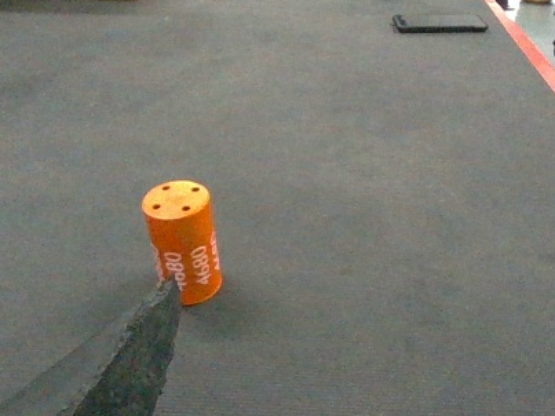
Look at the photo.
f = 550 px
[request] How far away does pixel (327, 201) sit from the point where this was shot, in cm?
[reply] 52 centimetres
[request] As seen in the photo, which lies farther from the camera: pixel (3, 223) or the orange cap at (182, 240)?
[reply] Pixel (3, 223)
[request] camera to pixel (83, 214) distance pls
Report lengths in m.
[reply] 0.52 metres
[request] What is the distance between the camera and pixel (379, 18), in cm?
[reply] 105 centimetres
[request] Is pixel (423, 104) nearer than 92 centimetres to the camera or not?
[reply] Yes
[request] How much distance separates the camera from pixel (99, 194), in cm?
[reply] 55 centimetres
